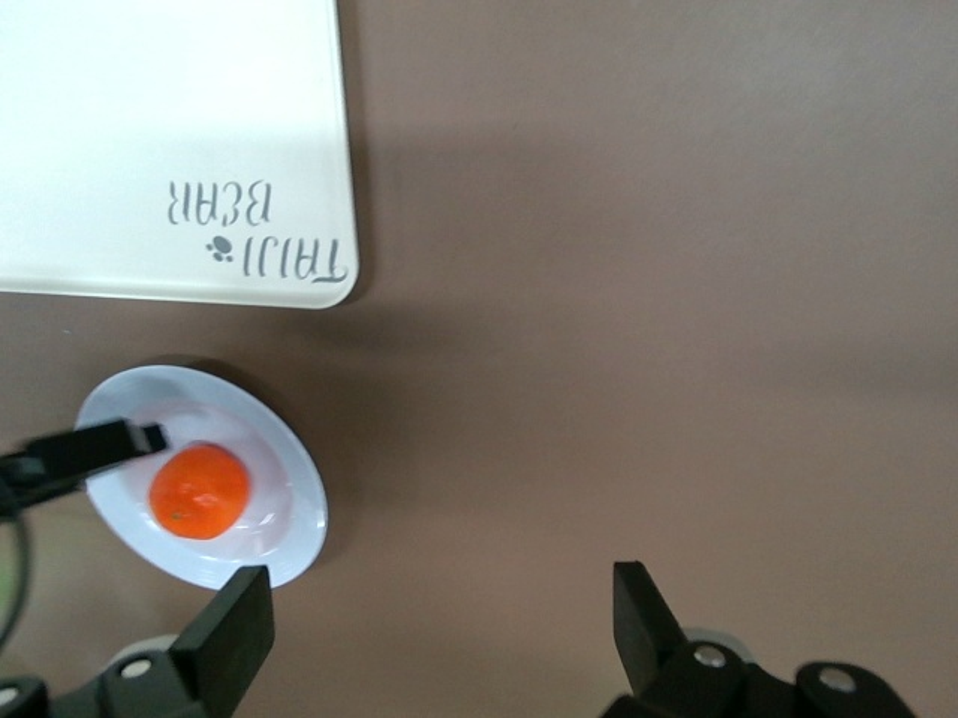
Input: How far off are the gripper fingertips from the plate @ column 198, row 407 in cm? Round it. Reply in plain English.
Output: The plate @ column 198, row 407 is 36 cm away.
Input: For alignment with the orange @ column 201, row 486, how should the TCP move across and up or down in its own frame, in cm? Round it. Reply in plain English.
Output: Move the gripper 20 cm to the left and 7 cm down.
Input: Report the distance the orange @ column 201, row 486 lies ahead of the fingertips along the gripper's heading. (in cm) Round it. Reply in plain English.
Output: Approx. 28 cm.
